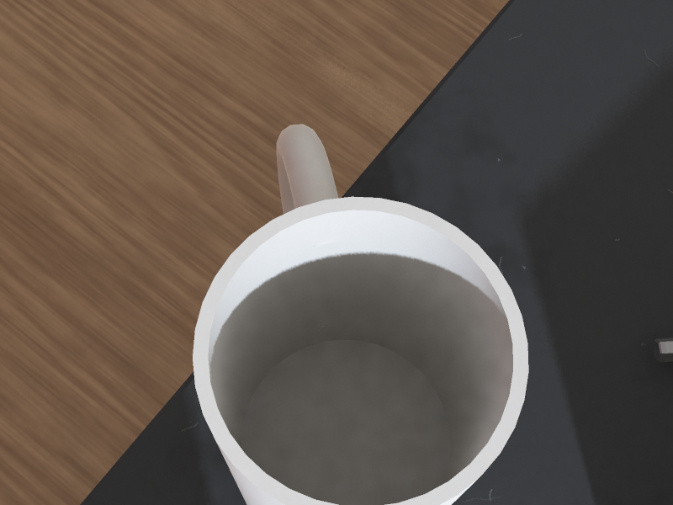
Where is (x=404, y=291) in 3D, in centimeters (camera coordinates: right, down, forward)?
(1.7, 1.0, 25.0)

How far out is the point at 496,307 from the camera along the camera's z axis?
20.7 centimetres

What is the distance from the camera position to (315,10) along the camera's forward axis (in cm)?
105.9

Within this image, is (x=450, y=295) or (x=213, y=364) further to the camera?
(x=450, y=295)

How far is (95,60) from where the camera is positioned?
103.2 cm

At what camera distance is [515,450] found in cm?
29.4

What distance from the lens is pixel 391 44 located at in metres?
1.046

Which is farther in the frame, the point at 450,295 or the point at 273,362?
the point at 273,362

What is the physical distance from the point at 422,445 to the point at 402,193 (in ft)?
0.263

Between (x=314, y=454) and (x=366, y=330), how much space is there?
3.8 cm

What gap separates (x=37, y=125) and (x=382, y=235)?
84.9 centimetres

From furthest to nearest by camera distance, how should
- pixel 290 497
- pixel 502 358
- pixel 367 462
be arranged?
1. pixel 367 462
2. pixel 502 358
3. pixel 290 497

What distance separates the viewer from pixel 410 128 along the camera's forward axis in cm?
33.0

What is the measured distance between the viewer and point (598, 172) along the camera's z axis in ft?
1.069

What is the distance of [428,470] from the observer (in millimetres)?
287

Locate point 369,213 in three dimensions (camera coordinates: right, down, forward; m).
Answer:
(0.007, -0.008, 0.211)
